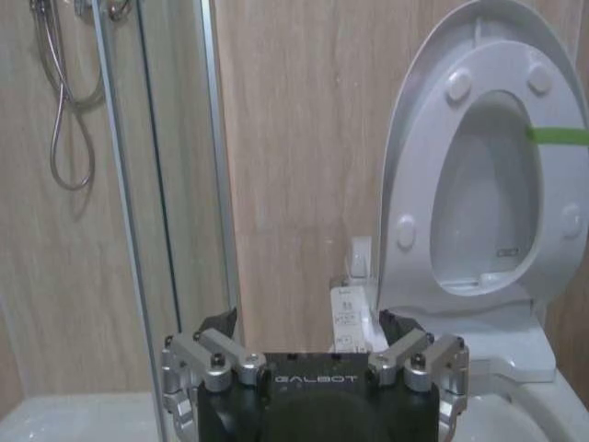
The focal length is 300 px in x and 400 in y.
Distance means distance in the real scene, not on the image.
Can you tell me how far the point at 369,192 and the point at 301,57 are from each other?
382mm

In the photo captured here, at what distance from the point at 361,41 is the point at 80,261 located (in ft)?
3.587

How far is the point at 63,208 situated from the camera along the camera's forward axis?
1019 millimetres

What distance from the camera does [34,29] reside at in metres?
0.928

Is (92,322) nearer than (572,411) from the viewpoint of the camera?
No

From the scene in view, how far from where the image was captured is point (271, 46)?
35.77 inches

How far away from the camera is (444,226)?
68.3 centimetres

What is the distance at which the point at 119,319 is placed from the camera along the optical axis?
106.4 centimetres

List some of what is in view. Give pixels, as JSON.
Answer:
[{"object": "lid", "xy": [419, 138]}]

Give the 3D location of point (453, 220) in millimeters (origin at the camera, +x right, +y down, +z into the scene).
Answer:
(360, -4, 680)

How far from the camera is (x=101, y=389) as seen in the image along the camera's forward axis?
108.9 centimetres

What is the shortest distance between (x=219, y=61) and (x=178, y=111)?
0.173 m

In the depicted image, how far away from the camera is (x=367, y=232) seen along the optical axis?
98.8 cm

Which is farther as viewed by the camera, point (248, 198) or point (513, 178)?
point (248, 198)

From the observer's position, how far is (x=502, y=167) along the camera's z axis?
2.081 feet

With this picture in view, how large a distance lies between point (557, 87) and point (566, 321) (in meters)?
0.705

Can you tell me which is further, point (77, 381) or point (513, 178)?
point (77, 381)

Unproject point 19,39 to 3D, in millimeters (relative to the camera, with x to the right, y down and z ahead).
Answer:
(-863, -429, 935)
